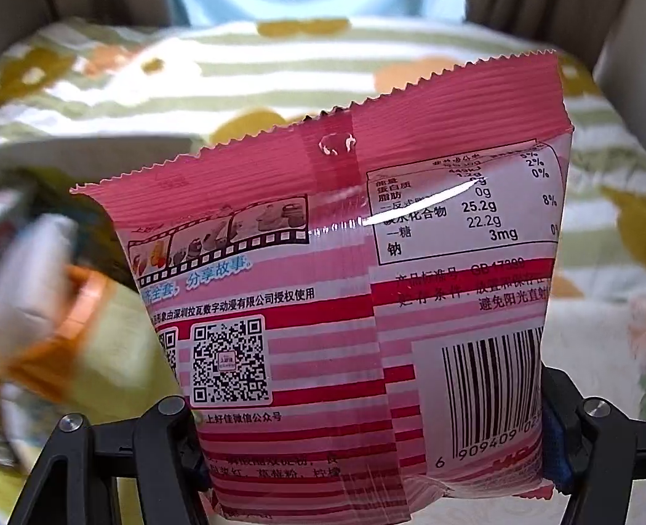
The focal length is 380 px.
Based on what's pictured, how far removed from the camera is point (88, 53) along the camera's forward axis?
3.046 feet

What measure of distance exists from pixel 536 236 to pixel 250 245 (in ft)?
0.19

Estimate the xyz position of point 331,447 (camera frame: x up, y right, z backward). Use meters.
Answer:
(-0.038, 0.001, -0.072)

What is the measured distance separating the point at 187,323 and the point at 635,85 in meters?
1.22

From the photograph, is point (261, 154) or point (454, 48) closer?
point (261, 154)

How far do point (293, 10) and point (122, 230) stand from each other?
51.63 inches

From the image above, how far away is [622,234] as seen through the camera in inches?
18.14

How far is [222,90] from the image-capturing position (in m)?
0.79

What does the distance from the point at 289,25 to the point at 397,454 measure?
113.8cm

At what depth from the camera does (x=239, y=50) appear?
0.88m

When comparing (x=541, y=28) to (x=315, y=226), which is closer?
(x=315, y=226)

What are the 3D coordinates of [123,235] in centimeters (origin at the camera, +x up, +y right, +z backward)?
(0.6, -5.1, -8.6)

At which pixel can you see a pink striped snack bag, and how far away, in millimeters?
(349,276), 71 millimeters

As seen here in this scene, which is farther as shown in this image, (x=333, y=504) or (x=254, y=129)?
(x=254, y=129)

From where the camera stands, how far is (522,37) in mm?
935

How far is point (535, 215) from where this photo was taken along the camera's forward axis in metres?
0.07

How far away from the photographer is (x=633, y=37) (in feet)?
2.22

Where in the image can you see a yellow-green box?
[128,338]

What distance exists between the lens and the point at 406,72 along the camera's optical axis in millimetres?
790
